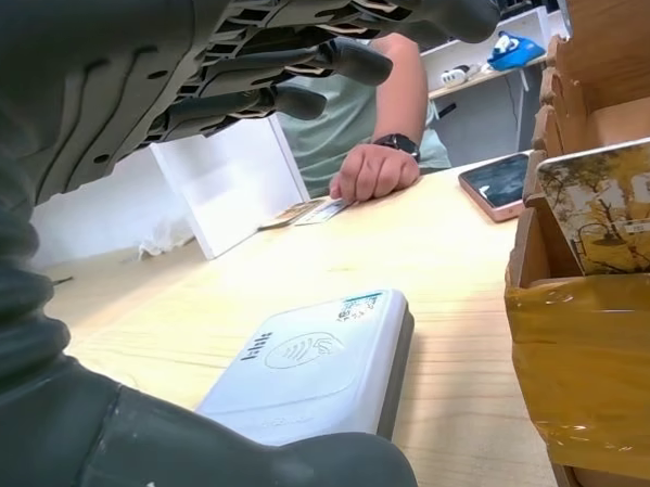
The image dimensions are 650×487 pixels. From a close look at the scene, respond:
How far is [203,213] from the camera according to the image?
0.566 m

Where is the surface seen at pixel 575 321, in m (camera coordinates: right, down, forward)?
(0.055, 0.017, 0.097)

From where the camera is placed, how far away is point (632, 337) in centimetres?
9.2

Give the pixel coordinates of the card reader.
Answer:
[309, 361]

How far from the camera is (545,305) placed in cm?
9.9

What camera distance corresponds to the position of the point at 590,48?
193 mm

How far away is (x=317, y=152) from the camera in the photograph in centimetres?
90.8

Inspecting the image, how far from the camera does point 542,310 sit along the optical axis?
0.100 m

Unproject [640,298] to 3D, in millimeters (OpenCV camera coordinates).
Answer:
(64, 11, 88)

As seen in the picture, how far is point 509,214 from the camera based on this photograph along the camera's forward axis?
329 mm

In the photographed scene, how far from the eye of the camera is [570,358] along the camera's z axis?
101 millimetres
